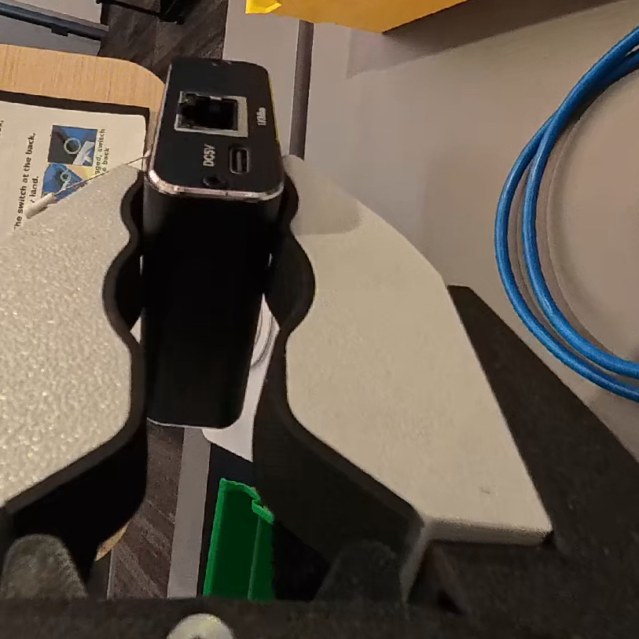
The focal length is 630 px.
What's the depth to pixel (237, 194)? (Unit: cm) Tell me briefly.
Around 9.3 cm.

What distance separates pixel (369, 342) from the camera? (Unit: cm) Tell me briefly.
It's about 8.8 cm away.

Looking at this photo, what's the depth of pixel (626, 174)? (Unit: cm) Tell me briefly.
30.0 cm or so.

Is it pixel (72, 185) or pixel (340, 358) that's farther from the camera? Tell me briefly.
Pixel (72, 185), it's more distant.

At what distance from the camera does pixel (50, 284) appear? (Unit: cm) Tell me briefly.
About 8.7 cm from the camera.

Pixel (148, 542) is less than 500 cm from camera, true? True or false?
true

